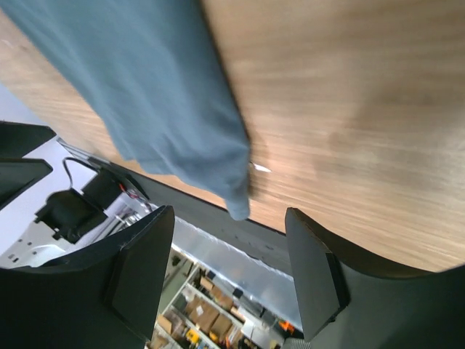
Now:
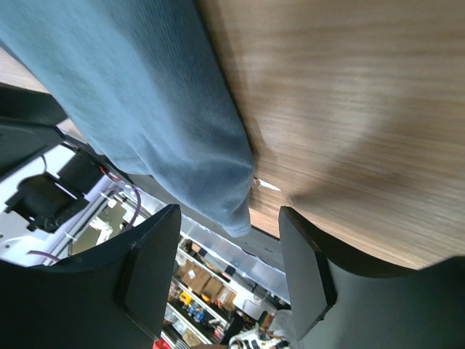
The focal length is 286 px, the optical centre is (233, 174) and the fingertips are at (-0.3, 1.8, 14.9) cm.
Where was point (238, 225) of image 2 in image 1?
[239, 203]
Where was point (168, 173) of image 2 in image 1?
[184, 164]
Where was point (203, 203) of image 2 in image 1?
[210, 181]
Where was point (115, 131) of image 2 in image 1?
[143, 135]
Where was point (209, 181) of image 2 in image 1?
[216, 162]
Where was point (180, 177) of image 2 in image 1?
[193, 165]
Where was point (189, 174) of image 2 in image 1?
[201, 161]
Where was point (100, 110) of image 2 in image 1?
[134, 116]
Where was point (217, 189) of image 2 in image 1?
[222, 168]
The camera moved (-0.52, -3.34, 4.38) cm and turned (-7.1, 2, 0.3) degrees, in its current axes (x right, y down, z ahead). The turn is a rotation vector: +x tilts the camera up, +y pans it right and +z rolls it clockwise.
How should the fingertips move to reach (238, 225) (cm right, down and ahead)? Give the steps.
In image 1: (239, 203)
Lens distortion: small
Corrected for the turn = (239, 203) rotated by (7.1, -2, -0.3) degrees = (229, 167)
Shift in y = 167 - 225 = -58 px
Pixels from centre = 167 - 174 = -7 px
Depth = (focal length · move down - pixels from centre · move ahead) / shift = (286 · (-3.34) - (-7) · 4.38) / (-58) = (-955.24 - (-30.66)) / (-58) = -924.58 / (-58) = 15.9 cm
Right of the camera = (x - centre x) · depth / focal length = (238 - 233) · 15.9 / 286 = 0.3 cm
Down from the camera = (y - centre y) · depth / focal length = (225 - 174) · 15.9 / 286 = 2.8 cm
From the fingertips = (right, down, depth) - fingertips = (0.3, 2.8, 15.9) - (-0.3, 1.8, 14.9) = (0.6, 1.0, 1.0) cm
Would the fingertips close on that exact spot? maybe
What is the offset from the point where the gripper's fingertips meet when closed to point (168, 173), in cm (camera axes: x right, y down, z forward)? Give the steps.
In image 1: (184, 164)
Lens distortion: small
Corrected for the turn = (184, 164) rotated by (7.1, -2, -0.3) degrees = (173, 128)
Shift in y = 128 - 173 = -45 px
Pixels from centre = 128 - 174 = -46 px
Depth = (focal length · move down - pixels from centre · move ahead) / shift = (286 · (-3.34) - (-46) · 4.38) / (-45) = (-955.24 - (-201.48)) / (-45) = -753.76 / (-45) = 16.8 cm
Right of the camera = (x - centre x) · depth / focal length = (168 - 233) · 16.8 / 286 = -3.8 cm
Down from the camera = (y - centre y) · depth / focal length = (173 - 174) · 16.8 / 286 = -0.1 cm
From the fingertips = (right, down, depth) - fingertips = (-3.8, -0.1, 16.8) - (-0.3, 1.8, 14.9) = (-3.5, -1.9, 1.9) cm
Would the fingertips close on that exact spot? no
